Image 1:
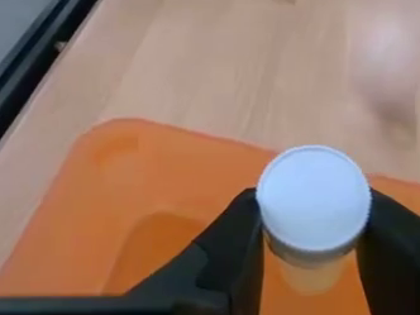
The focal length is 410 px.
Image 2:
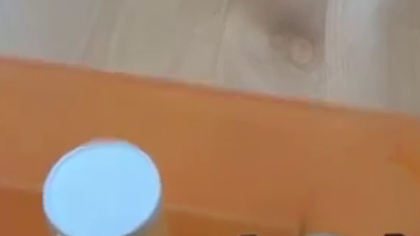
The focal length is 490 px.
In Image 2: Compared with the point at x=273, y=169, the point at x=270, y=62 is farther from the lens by 0.068 meters.
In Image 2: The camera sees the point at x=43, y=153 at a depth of 0.172 meters.
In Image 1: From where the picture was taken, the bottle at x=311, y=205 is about 0.092 meters away.
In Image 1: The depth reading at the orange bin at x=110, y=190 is 0.194 meters.
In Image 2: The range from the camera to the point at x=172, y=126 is 0.140 meters.
